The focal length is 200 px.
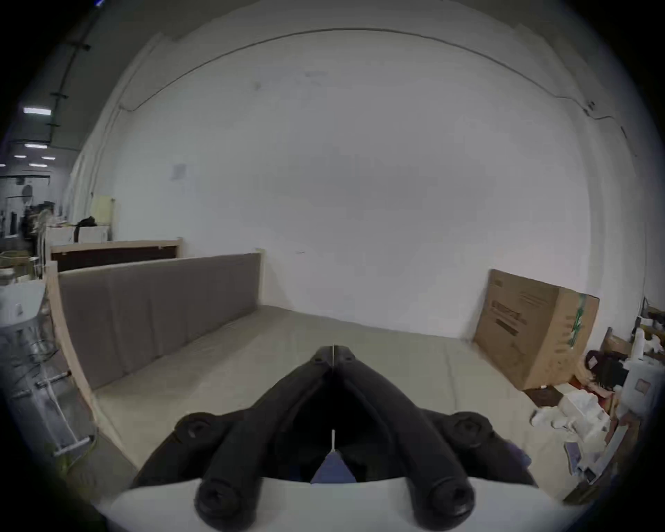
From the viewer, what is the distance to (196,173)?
1.400 m

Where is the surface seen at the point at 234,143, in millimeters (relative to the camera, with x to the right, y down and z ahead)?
(-814, -1025, 1298)

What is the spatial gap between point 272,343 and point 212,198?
4.171 ft

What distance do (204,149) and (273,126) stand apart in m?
0.753

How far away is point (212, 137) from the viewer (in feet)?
4.399

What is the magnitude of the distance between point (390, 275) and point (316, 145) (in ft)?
3.249

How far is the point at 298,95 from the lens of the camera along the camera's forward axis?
45.68 inches

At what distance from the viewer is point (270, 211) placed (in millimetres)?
1279

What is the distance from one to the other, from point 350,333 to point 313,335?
0.739 ft

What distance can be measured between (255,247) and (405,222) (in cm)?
101.7

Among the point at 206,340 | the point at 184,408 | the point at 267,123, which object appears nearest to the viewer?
the point at 184,408

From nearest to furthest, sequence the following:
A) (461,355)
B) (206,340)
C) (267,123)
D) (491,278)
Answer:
1. (206,340)
2. (461,355)
3. (491,278)
4. (267,123)

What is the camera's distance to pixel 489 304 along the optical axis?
39.74 inches

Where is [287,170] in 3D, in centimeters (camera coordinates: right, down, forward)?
(-31.2, -66.0, 123.0)

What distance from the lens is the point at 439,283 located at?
110.6cm

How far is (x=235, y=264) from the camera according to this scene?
3.150 ft

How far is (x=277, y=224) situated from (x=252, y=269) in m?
0.354

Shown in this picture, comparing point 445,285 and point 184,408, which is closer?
point 184,408

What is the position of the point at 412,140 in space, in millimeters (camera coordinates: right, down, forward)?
(519, -829, 1049)

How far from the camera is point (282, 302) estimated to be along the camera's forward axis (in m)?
1.323

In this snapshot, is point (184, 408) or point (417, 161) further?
point (417, 161)

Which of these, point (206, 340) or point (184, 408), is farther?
point (206, 340)

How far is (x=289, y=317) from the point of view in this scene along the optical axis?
1216 millimetres
